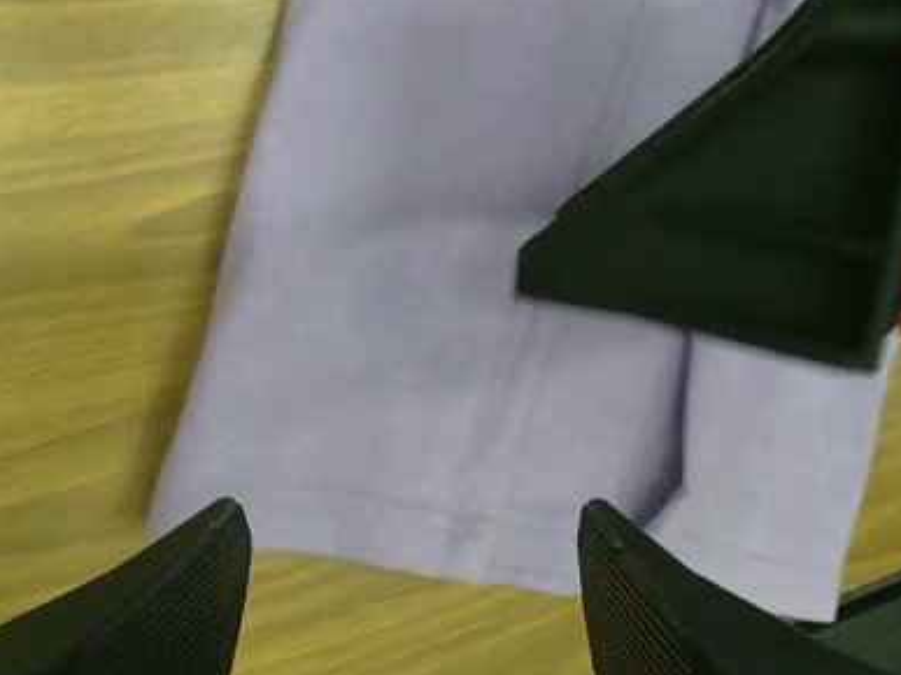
> Looking at the gripper, is the hem at pixel (x=371, y=538) off to its left or its right? Answer in a sentence.
The lateral correction needed for the hem at pixel (x=371, y=538) is to the left.
> How far ahead of the fingertips, in the direction they point, is the hem at pixel (x=371, y=538)? No need to be exact. Answer in a sentence.
The axial distance from the jaws to the hem at pixel (x=371, y=538) is 62 millimetres.
